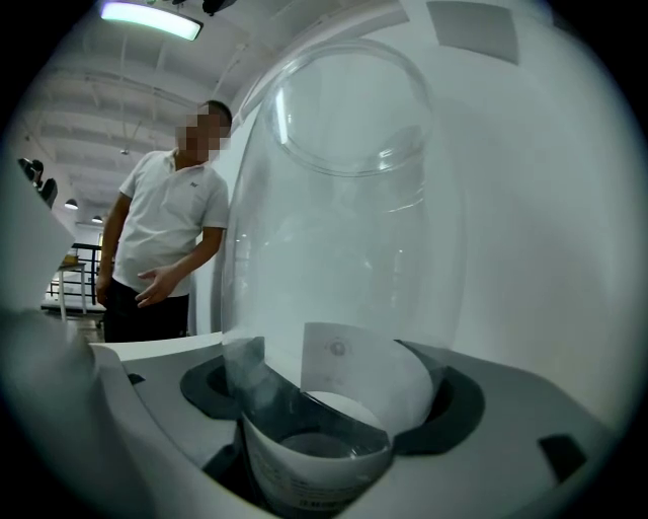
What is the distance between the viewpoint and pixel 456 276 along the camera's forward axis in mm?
168

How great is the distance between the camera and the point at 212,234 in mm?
555

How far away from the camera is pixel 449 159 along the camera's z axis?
0.178m

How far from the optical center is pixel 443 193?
0.185 meters

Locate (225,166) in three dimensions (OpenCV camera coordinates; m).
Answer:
(-0.727, -0.679, 0.901)

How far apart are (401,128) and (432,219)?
0.652ft

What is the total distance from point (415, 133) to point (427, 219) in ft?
0.572

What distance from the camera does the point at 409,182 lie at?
0.219 meters

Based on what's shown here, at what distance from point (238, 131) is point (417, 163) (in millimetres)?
1407

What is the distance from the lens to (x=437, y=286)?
7.14 inches

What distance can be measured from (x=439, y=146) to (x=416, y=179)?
0.259 feet

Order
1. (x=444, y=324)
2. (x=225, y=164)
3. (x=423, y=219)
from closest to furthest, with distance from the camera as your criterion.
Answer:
(x=444, y=324)
(x=423, y=219)
(x=225, y=164)

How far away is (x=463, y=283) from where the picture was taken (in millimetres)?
162

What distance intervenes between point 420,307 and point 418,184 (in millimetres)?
190

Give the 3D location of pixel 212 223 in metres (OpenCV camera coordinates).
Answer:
(-0.474, -0.152, 0.551)

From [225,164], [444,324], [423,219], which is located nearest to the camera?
[444,324]

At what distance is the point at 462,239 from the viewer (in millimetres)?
169

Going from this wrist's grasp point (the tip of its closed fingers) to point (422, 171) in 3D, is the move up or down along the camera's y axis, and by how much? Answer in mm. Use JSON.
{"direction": "up", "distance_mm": 197}

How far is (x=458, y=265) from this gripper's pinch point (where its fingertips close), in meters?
0.204

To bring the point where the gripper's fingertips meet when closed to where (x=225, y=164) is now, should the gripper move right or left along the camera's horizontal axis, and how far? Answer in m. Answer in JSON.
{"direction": "left", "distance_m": 0.734}

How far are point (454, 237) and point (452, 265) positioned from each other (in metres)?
0.039

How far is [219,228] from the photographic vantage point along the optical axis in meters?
0.573

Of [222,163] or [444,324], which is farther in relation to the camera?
[222,163]

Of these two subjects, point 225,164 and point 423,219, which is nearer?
point 423,219

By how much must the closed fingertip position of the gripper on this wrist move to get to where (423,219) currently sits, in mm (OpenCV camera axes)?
(155, -113, 96)

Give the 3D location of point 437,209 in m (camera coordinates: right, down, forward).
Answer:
(0.168, -0.074, 0.190)

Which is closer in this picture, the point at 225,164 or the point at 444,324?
the point at 444,324
